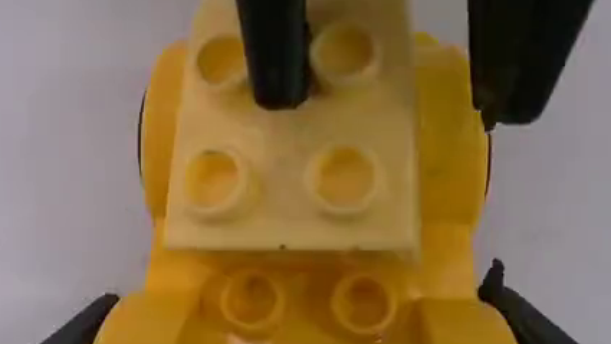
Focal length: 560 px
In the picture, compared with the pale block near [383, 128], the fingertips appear lower.
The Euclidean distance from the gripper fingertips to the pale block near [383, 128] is 4.0 centimeters.
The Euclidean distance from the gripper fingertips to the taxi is 1.7 centimeters.
